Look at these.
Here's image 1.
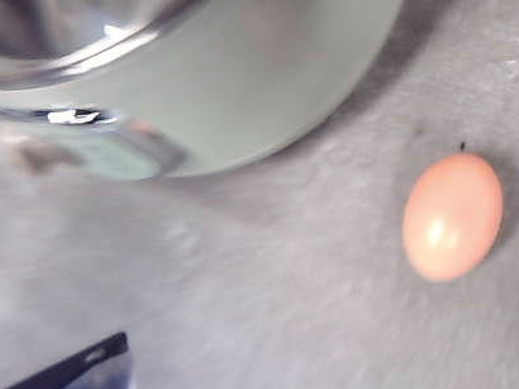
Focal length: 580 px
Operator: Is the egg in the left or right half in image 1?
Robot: Right
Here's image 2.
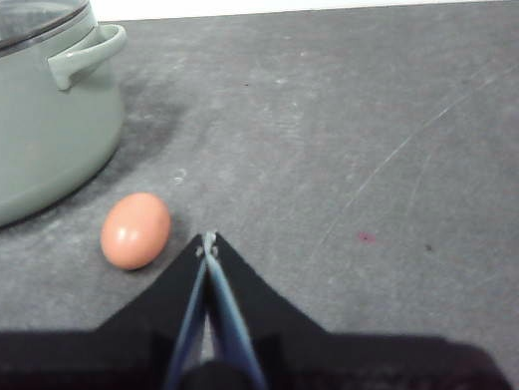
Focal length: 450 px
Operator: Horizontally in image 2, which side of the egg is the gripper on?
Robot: Right
